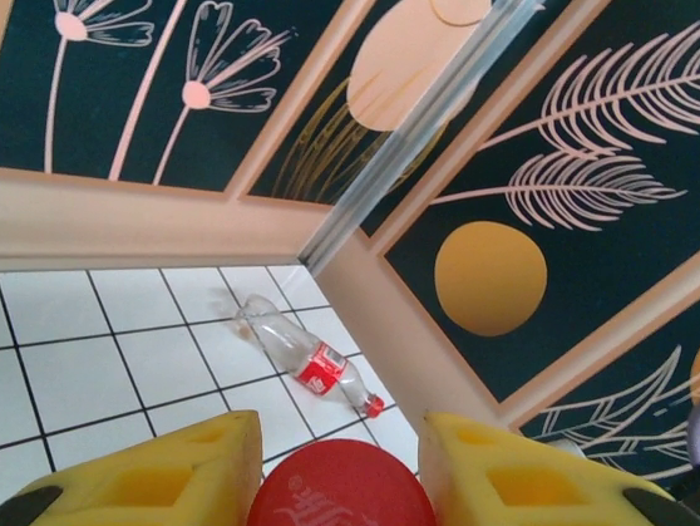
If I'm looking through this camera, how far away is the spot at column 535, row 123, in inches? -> Approximately 28.5 inches.
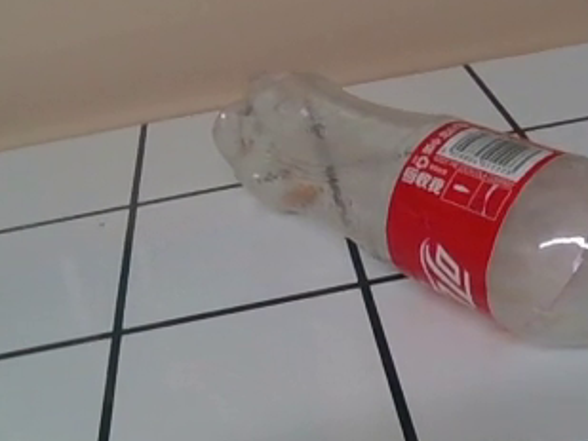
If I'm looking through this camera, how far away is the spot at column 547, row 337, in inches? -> Approximately 9.9 inches.
